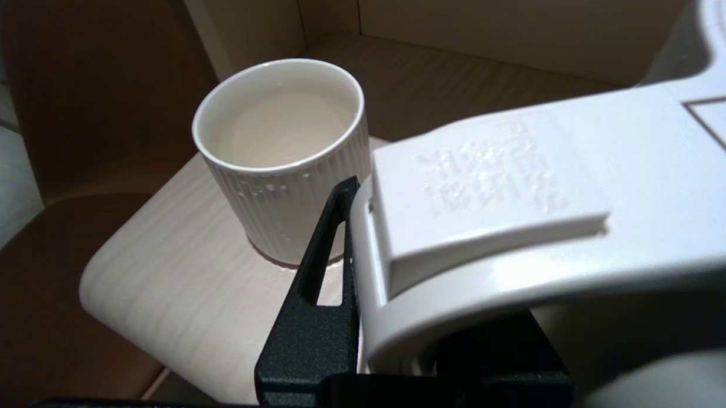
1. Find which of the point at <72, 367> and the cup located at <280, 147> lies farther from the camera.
It's the point at <72, 367>.
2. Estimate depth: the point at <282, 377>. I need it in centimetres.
Estimated at 7.4 centimetres.
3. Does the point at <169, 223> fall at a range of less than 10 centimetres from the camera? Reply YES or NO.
NO
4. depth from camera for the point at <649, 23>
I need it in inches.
13.0 inches, roughly.
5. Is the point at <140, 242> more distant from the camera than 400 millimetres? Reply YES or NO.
NO
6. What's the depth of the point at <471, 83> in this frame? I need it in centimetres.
Roughly 39.3 centimetres.
